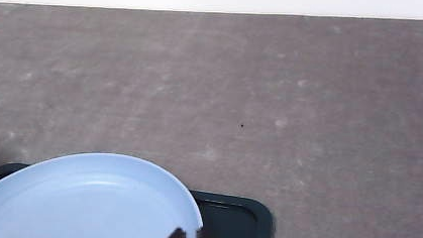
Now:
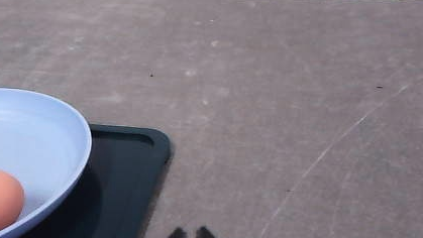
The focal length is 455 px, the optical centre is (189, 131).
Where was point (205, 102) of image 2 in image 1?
[300, 162]
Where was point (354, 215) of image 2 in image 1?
out of view
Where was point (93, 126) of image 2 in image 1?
[196, 195]
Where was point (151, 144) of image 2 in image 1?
[255, 219]
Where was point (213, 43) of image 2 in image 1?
[300, 83]
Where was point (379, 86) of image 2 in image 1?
out of view
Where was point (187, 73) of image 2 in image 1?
[277, 122]
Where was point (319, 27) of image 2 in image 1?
[411, 63]
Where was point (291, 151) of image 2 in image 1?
[394, 231]
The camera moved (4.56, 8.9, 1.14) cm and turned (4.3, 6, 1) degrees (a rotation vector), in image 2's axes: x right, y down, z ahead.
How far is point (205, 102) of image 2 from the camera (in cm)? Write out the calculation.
Match in image 1: (300, 162)
Lens distortion: small
Without the rotation = (300, 162) rotated by (-4.3, -6, -1) degrees = (252, 194)
Shift in y = 194 - 102 = 92 px
Pixels from centre = 194 - 131 = 63 px
Depth = (focal length · move down - pixels from centre · move ahead) / shift = (455 · 8.9 - 63 · 1.14) / 92 = (4049.5 - 71.82) / 92 = 3977.68 / 92 = 43.2 cm
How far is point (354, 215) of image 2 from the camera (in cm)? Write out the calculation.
Match in image 1: out of view, so can't triangulate
Estimated depth ≈ 30.2 cm
